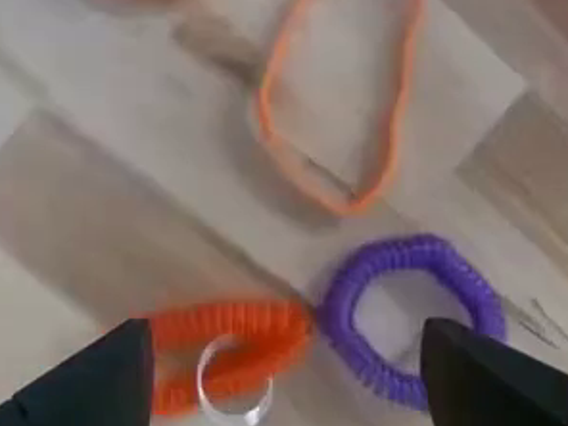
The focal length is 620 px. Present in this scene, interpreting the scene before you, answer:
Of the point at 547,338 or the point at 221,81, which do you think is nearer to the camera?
the point at 221,81

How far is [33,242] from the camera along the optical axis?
171 mm

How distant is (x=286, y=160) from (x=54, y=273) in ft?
0.240

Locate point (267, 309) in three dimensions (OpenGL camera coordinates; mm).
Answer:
(-5, -27, -172)

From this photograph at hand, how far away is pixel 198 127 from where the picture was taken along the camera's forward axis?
173 millimetres

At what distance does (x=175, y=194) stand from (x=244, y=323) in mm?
41

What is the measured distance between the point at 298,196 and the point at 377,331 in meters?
0.047

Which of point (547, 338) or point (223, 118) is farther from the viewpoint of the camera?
point (547, 338)

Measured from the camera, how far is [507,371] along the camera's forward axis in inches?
3.31

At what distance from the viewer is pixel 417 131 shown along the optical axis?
0.595ft

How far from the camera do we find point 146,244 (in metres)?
0.175

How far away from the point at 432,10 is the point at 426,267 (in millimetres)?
72

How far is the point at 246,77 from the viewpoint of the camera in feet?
0.569

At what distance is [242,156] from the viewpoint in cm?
17.6

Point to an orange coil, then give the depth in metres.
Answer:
(227,350), 0.174 metres

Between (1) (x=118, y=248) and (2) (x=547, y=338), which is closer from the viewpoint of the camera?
(1) (x=118, y=248)

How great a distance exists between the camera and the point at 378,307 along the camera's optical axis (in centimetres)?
18.6

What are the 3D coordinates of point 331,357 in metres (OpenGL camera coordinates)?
(0.014, -0.043, -0.186)
